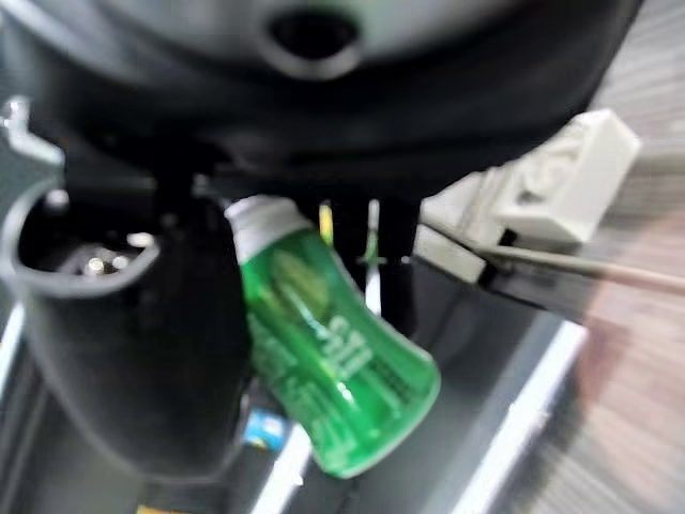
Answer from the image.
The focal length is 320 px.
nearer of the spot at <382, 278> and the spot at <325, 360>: the spot at <325, 360>
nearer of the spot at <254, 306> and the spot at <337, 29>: the spot at <337, 29>
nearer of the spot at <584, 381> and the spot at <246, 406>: the spot at <246, 406>
